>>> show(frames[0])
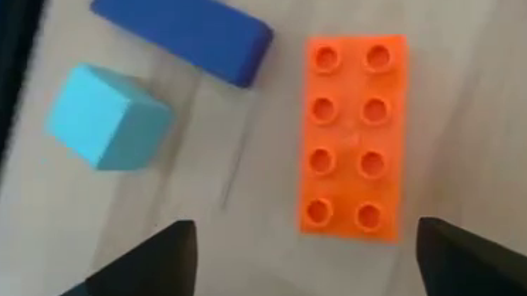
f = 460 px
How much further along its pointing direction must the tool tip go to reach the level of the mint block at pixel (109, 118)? 6.3 centimetres.
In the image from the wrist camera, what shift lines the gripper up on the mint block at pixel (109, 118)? Left 6.8 centimetres, then up 1.2 centimetres.
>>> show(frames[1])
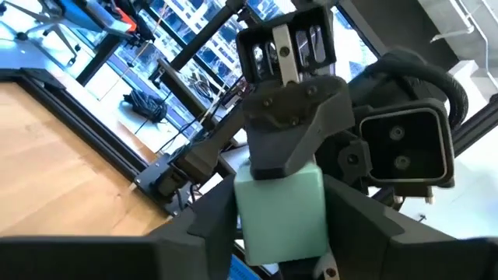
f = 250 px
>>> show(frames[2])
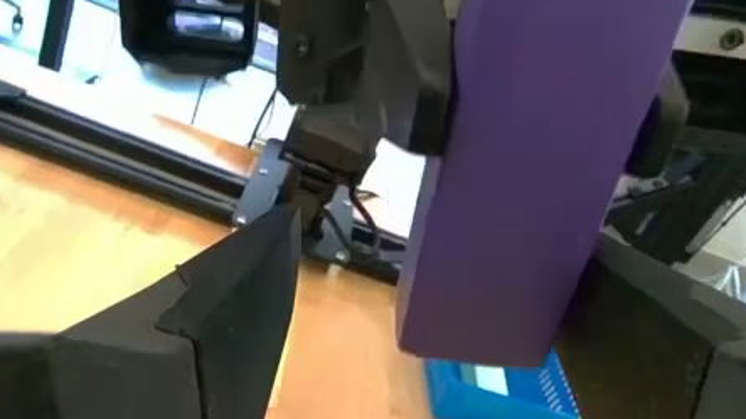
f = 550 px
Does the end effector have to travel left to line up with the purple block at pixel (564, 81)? No.
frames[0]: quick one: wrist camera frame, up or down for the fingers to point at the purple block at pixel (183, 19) Up.
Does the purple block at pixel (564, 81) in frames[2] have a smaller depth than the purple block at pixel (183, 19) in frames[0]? Yes.
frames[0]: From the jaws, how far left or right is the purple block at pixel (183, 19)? Left 4.2 centimetres.
